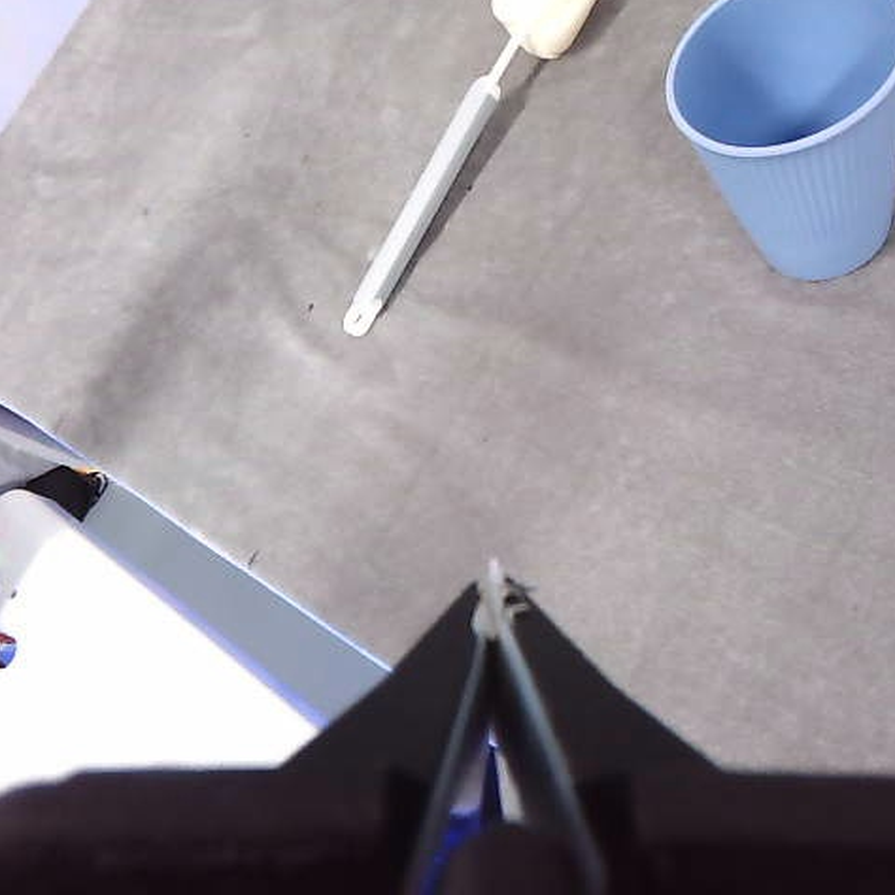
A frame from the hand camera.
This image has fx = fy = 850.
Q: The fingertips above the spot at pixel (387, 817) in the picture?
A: yes
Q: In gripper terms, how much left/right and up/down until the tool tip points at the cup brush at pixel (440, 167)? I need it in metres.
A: 0.03 meters to the left / 0.04 meters up
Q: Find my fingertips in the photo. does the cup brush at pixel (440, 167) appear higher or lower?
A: higher
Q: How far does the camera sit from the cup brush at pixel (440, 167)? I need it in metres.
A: 0.49 meters
